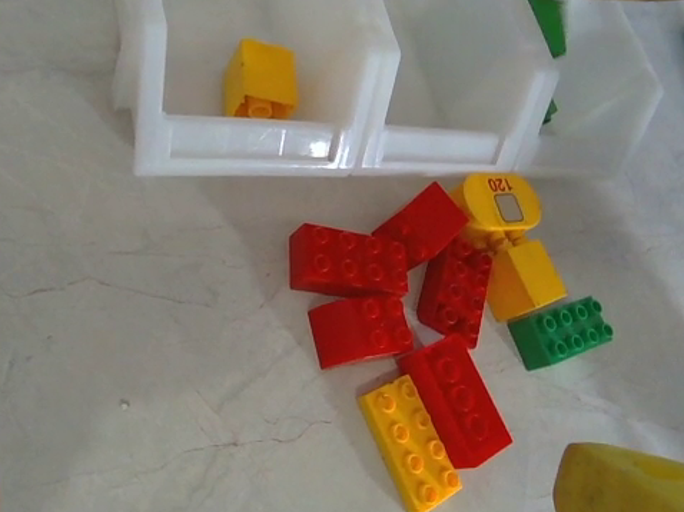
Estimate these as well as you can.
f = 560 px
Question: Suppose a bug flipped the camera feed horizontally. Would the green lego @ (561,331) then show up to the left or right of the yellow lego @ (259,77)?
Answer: left

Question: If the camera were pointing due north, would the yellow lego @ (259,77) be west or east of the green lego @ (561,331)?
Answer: west

